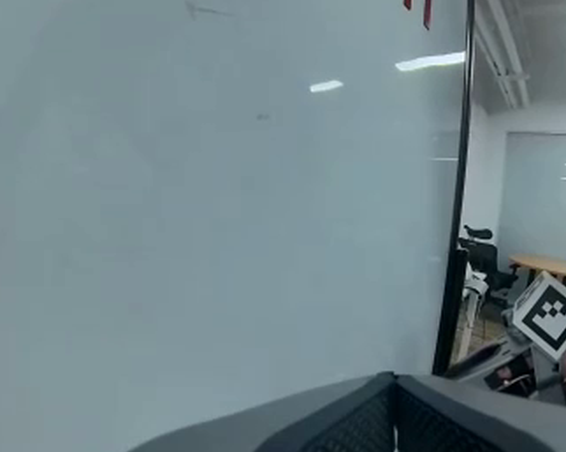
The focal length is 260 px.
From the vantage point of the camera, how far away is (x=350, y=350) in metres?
0.177

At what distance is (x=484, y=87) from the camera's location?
244.3 cm

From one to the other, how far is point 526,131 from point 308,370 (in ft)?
12.305

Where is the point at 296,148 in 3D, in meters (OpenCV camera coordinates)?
(0.005, -0.038, 0.132)

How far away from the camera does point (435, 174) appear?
228 mm

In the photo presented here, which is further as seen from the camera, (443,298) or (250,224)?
(443,298)

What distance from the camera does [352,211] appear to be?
16.1 centimetres

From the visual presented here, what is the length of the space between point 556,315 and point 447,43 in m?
0.316

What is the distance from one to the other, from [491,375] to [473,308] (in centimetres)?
163.1

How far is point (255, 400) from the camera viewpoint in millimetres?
131

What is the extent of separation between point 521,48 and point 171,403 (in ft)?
11.020

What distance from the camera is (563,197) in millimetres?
1924

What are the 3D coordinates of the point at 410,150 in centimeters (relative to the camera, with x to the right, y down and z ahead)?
(9.9, -6.4, 19.5)

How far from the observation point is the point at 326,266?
0.154 metres

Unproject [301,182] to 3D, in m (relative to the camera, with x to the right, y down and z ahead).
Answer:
(0.009, -0.022, 0.136)

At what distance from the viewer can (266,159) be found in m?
0.123

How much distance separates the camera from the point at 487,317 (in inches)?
85.26

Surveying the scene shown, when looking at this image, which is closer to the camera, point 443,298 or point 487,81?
point 443,298

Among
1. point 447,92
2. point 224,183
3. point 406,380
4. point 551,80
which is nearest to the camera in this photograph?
point 406,380

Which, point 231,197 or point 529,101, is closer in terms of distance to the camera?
point 231,197

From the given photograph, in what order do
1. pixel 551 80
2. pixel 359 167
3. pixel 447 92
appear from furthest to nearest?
pixel 551 80, pixel 447 92, pixel 359 167

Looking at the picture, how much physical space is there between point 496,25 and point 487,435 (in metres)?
2.566

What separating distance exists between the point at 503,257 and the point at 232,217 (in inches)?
142.57
